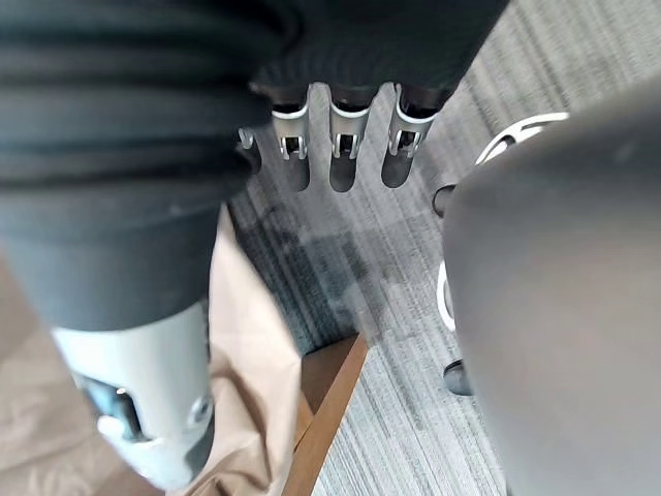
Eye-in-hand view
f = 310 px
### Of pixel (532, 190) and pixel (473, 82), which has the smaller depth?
Pixel (532, 190) is the nearer one.

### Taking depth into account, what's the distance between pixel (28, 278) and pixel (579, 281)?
roughly 0.11 m

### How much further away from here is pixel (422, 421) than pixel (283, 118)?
Roughly 0.51 m.

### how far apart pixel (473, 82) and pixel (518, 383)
0.63 m

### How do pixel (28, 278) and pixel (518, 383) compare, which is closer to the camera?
Going with pixel (28, 278).

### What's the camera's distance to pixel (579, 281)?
Pixel (579, 281) sits about 0.07 m away.

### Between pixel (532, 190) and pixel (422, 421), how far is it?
approx 0.68 m

